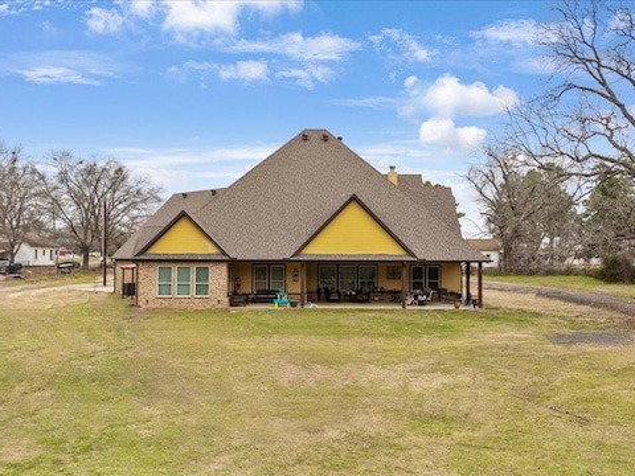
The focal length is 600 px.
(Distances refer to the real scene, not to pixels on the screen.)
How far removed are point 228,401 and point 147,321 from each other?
11.9 metres

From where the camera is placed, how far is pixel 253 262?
29.7m

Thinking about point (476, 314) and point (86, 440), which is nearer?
point (86, 440)

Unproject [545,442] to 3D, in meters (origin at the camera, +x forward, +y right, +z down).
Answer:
(10.44, 4.03, 3.61)

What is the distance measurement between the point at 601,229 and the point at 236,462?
24891 millimetres

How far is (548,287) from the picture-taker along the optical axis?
43819mm

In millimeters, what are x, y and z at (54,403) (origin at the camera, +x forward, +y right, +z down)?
(13040, -5697, 3604)

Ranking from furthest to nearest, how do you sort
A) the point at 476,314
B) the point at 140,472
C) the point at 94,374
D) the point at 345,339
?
1. the point at 476,314
2. the point at 345,339
3. the point at 94,374
4. the point at 140,472

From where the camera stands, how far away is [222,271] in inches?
1104

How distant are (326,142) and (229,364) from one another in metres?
20.9

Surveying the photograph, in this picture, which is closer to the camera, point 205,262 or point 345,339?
point 345,339

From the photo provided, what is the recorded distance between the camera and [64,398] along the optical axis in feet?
44.0

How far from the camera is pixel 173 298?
28.0m

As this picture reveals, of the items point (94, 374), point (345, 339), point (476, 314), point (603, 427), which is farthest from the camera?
point (476, 314)

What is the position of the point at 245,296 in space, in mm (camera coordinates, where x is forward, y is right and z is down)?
(28857, -3480, 2846)

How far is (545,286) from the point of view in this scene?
4534 cm

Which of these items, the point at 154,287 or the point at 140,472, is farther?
the point at 154,287

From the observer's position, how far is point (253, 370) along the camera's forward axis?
15.7m

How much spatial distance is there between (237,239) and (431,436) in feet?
66.4

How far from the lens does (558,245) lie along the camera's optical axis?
1208 inches

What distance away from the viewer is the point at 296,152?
3459cm

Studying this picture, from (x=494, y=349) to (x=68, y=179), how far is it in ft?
176

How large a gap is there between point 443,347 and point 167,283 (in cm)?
1443
